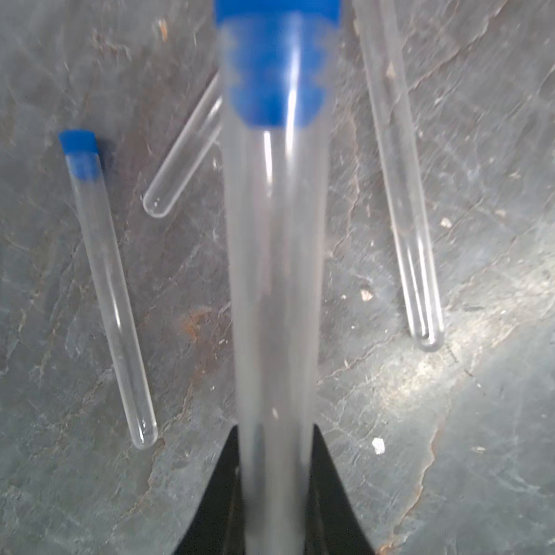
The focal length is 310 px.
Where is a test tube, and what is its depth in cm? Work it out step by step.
Position in the image: (78, 141)
Endpoints: (75, 130), (149, 446)
Apparent size = √((149 - 75)² + (446 - 130)²) = 325 px
Real size ≈ 16.4 cm
Distance from the camera = focal length × real size / apparent size = 310 × 16.4 / 325 = 15.6 cm
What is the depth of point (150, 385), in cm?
17.6
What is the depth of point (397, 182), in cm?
14.1
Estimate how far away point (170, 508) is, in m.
0.183
